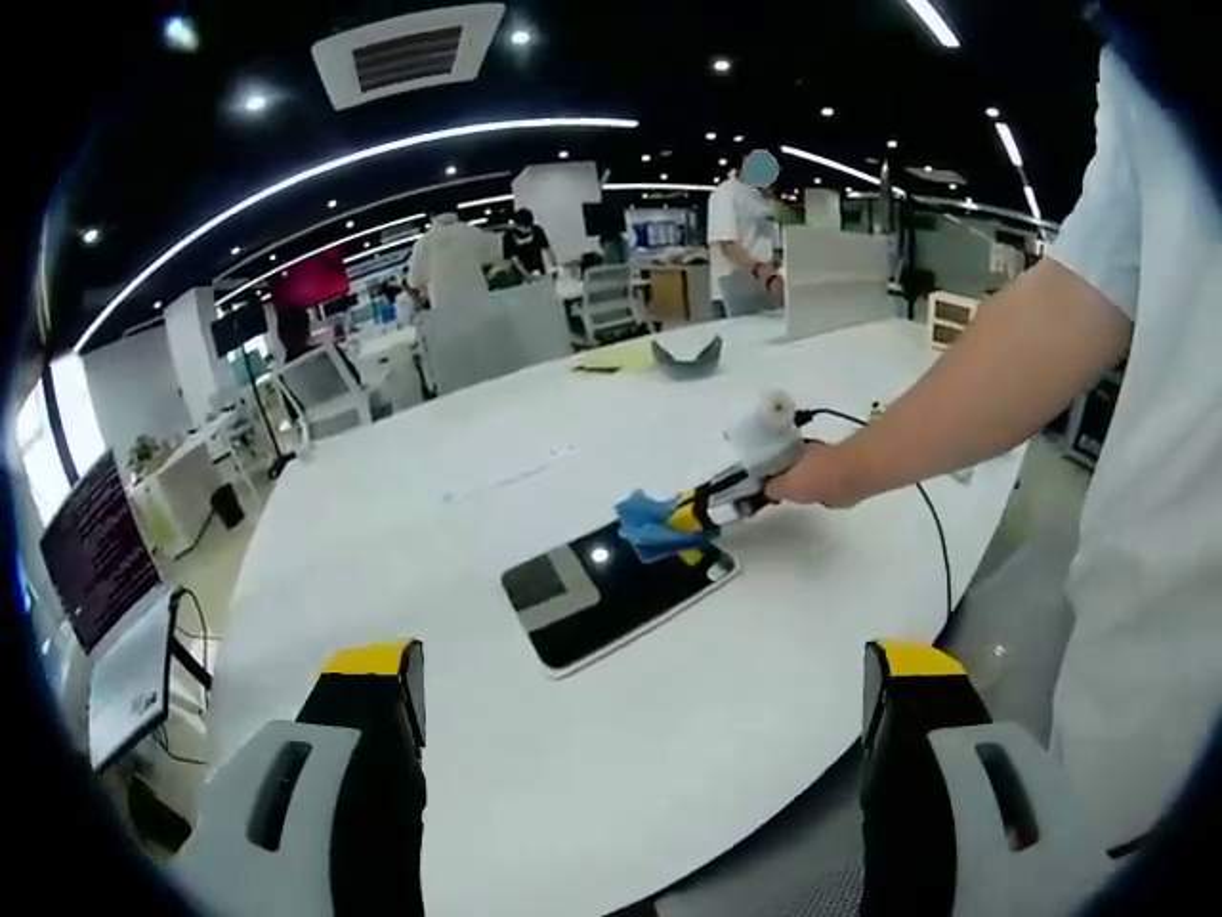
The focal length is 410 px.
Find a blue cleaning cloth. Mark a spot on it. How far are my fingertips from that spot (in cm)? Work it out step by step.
Where the fingertips would meet: pixel (627, 625), depth ~ 12.4 cm
Blue cleaning cloth: pixel (642, 514), depth ~ 48.1 cm
Forward = object depth - fingertip depth = 48.1 - 12.4 = 35.7 cm
Right of the fingertips ~ 1.1 cm
Down from the fingertips ~ 0.4 cm
Straight-line distance = sqrt(forward**2 + right**2 + down**2) = sqrt(35.7**2 + 1.1**2 + 0.4**2) = 35.7 cm
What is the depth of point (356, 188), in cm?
328.7
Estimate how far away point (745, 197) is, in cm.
141.2
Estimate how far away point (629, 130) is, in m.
3.94
